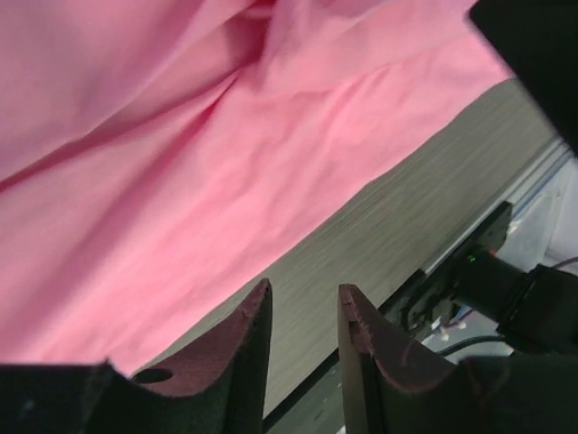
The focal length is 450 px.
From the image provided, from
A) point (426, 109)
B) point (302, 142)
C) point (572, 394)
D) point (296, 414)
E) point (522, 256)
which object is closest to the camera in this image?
point (572, 394)

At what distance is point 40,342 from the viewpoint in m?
0.185

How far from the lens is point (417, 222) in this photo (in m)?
0.380

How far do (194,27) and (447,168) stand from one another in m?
0.267

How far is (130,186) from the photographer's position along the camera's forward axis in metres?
0.183

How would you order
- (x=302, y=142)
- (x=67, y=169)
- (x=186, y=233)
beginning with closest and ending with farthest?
1. (x=67, y=169)
2. (x=186, y=233)
3. (x=302, y=142)

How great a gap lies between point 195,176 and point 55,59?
0.227 feet

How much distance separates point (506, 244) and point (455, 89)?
0.338 meters

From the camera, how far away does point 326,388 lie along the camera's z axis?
1.294 feet

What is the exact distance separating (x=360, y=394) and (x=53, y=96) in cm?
13.7

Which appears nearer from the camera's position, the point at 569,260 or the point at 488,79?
the point at 488,79

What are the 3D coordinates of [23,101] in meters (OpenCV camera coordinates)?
(-0.084, -0.037, 0.147)

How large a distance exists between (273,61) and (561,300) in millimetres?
352

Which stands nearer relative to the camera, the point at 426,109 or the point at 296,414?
the point at 426,109

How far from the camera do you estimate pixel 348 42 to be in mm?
214

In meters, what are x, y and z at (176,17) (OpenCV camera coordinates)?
(-0.041, -0.072, 0.167)

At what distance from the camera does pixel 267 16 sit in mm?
188

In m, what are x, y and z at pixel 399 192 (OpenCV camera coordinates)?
(0.084, -0.019, 0.338)

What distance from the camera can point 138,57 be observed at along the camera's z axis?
0.537 ft

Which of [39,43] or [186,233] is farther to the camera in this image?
[186,233]

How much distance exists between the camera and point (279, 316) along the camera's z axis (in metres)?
0.300

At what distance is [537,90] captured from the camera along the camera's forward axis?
0.142 metres

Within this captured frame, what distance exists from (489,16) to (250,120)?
10.6 centimetres
